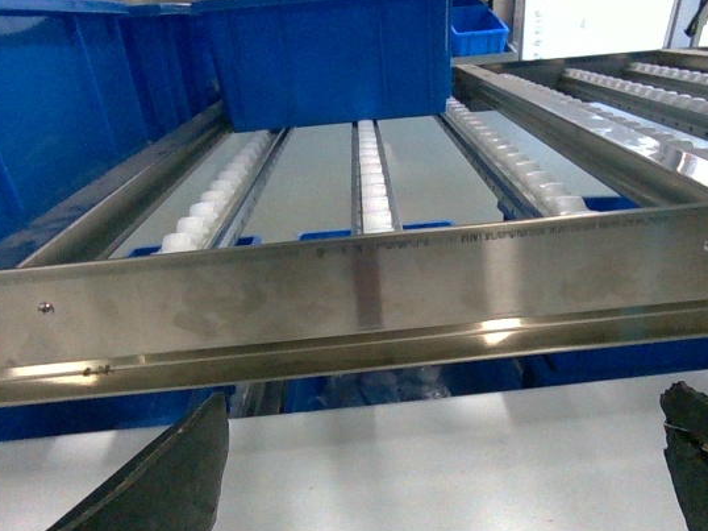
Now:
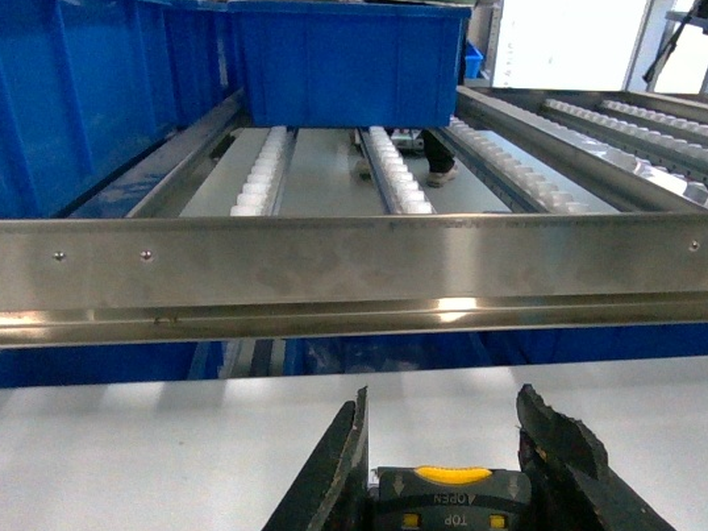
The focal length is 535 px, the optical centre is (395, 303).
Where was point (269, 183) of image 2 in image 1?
[224, 200]
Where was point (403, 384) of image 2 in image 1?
[375, 421]
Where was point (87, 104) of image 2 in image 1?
[8, 134]
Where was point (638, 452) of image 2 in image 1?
[657, 497]
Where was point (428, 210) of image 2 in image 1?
[386, 222]
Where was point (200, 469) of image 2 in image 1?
out of view
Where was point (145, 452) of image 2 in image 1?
hidden
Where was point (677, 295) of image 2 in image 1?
[695, 304]
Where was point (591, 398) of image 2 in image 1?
[600, 427]
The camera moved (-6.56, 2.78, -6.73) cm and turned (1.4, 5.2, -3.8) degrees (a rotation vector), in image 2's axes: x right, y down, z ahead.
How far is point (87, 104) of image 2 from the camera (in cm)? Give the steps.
In image 1: (8, 134)
Lens distortion: small
Without the rotation = (8, 134) rotated by (-1.4, -5.2, 3.8) degrees = (-55, 108)
Parallax in x = -55 − 87 = -142 px
Pixels from centre = -55 − 395 = -450 px
Depth = (focal length × move right − pixels from centre × move ahead) ÷ parallax = (535 × (-6.56) − (-450) × (-6.73)) ÷ (-142) = (-3509.6 − 3028.5) ÷ (-142) = -6538.1 ÷ (-142) = 46.0 cm
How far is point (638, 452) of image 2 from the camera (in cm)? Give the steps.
In image 1: (657, 497)
Lens distortion: small
Without the rotation = (657, 497) rotated by (-1.4, -5.2, 3.8) degrees = (588, 519)
Parallax in y = 519 − 452 = 67 px
Pixels from centre = 519 − 303 = 216 px
Depth = (focal length × move down − pixels from centre × move ahead) ÷ parallax = (535 × 2.78 − 216 × (-6.73)) ÷ 67 = (1487.3 − (-1453.68)) ÷ 67 = 2940.98 ÷ 67 = 43.9 cm
